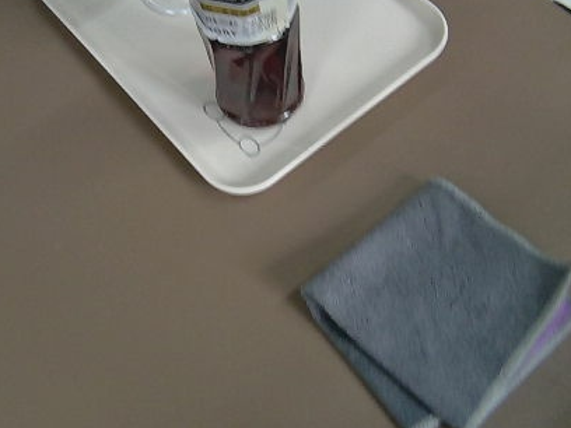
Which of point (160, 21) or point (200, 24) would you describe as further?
point (160, 21)

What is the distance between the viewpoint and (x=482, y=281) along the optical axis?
0.419 meters

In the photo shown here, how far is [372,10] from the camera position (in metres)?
0.523

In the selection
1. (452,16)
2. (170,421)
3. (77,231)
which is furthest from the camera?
(452,16)

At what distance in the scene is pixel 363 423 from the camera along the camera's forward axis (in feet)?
1.278

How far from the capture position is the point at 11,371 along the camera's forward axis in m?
0.409

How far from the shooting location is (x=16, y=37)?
528 millimetres

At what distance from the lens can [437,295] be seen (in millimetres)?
416

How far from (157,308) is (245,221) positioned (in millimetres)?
83

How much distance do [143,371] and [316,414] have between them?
0.110 meters

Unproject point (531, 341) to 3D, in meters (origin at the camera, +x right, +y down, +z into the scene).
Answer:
(0.149, 0.077, 0.402)

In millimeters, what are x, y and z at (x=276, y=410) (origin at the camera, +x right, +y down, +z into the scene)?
(-6, 118, 394)

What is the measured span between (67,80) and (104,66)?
0.102ft

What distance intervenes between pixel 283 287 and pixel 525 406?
160mm

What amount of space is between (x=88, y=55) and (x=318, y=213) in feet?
0.770

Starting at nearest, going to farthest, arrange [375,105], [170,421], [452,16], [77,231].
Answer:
[170,421]
[77,231]
[375,105]
[452,16]

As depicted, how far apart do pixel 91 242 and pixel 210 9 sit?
0.182 metres

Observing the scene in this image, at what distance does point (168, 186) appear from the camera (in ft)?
1.516

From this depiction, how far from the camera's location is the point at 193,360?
0.408 metres

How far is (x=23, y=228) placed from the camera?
0.451m

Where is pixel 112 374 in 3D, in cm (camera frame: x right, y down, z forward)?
(-10.8, 10.0, 40.6)

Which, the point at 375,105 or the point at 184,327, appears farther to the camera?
the point at 375,105

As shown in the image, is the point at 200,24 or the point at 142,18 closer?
the point at 200,24
